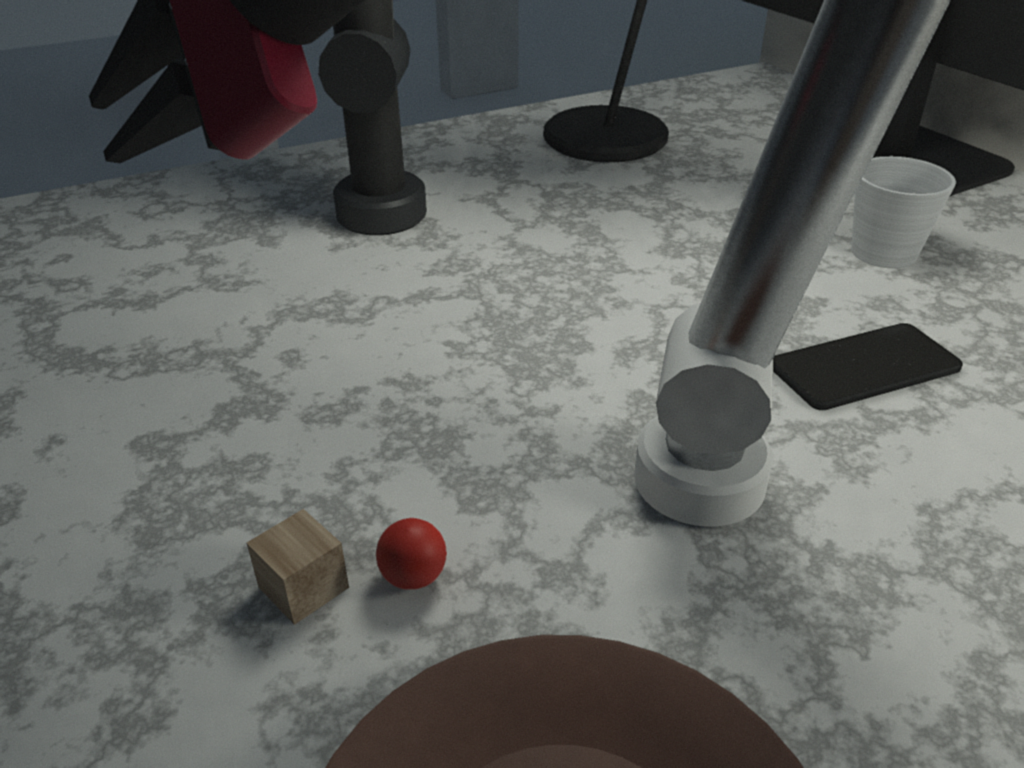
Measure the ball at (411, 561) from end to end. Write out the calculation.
Physical span ≈ 4.0 cm
Edge pixels: (411, 518), (411, 589)
Span in pixels = 589 - 518 = 71 px
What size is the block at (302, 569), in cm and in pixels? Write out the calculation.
Physical span ≈ 5.4 cm
Edge pixels: (273, 526), (325, 603)
Span in pixels = √((325 - 273)² + (603 - 526)²) = 93 px
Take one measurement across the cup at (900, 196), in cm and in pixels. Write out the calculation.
Physical span ≈ 10.9 cm
Edge pixels: (867, 263), (918, 160)
Span in pixels = √((918 - 867)² + (263 - 160)²) = 115 px
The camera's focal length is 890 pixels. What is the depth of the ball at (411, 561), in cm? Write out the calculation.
Distance from the camera = focal length × physical span / span in pixels = 890 × 4.0 / 71 = 50.1 cm
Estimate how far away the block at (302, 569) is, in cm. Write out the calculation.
Distance from the camera = focal length × physical span / span in pixels = 890 × 5.4 / 93 = 51.7 cm
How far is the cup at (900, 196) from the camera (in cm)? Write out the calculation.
Distance from the camera = focal length × physical span / span in pixels = 890 × 10.9 / 115 = 84.4 cm
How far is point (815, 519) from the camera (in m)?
0.575
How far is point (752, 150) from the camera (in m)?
1.063
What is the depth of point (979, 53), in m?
0.914
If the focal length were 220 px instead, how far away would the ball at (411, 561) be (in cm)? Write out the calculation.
Distance from the camera = focal length × physical span / span in pixels = 220 × 4.0 / 71 = 12.4 cm
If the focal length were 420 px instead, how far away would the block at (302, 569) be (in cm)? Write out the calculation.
Distance from the camera = focal length × physical span / span in pixels = 420 × 5.4 / 93 = 24.4 cm
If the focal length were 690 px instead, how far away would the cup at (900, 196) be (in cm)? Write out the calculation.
Distance from the camera = focal length × physical span / span in pixels = 690 × 10.9 / 115 = 65.4 cm
